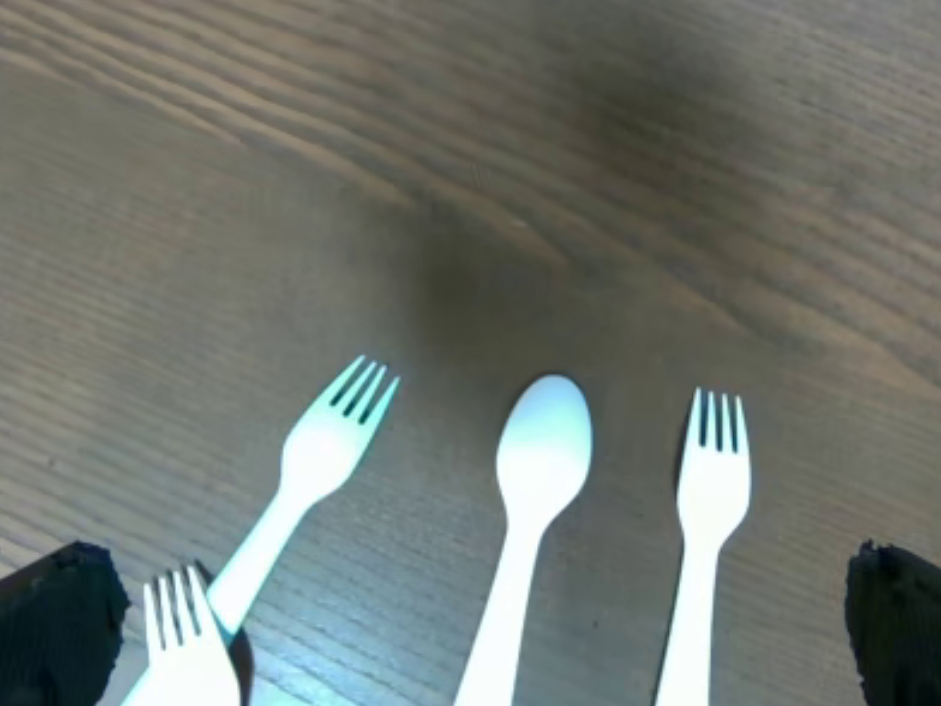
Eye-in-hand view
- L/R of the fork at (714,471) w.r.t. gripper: Right.
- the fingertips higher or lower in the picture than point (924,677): Higher.
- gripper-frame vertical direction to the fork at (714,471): Down.
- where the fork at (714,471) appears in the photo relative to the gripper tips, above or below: Above.
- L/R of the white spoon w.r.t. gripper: Right.
